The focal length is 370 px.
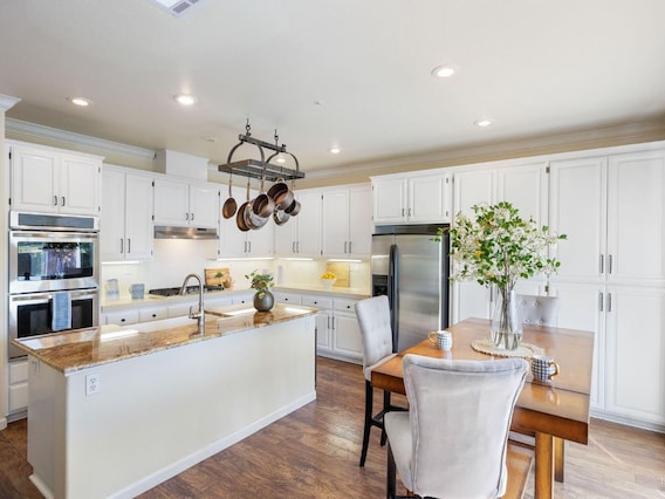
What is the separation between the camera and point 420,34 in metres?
2.07

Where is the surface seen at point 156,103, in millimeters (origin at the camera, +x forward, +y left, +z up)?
(3079, 1493, 1234)

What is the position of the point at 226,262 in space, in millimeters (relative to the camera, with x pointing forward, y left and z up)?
(5696, 1657, -210)

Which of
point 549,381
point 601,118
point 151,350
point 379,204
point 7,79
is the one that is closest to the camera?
point 549,381

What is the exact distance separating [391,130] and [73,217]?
3.24m

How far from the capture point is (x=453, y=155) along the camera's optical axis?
4651 mm

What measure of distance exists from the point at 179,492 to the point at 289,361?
53.0 inches

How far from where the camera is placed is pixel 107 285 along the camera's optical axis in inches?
167

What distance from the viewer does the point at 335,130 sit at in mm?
3819

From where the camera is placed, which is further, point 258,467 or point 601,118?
point 601,118

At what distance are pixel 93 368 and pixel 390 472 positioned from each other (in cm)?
172

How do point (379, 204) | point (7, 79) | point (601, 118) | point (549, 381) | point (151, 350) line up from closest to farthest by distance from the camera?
point (549, 381) < point (151, 350) < point (7, 79) < point (601, 118) < point (379, 204)

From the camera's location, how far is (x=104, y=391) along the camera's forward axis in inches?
82.7

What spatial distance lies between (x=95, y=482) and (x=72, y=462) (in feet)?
0.68

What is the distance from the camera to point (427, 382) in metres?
1.44

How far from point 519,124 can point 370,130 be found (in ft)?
4.74

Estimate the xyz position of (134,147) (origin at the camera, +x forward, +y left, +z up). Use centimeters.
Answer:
(453, 247, 128)

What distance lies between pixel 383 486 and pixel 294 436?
89 cm

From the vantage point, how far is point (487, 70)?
2.51 metres

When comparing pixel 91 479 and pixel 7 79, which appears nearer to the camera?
pixel 91 479

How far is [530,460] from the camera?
91.4 inches

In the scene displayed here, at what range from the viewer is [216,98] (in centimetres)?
297
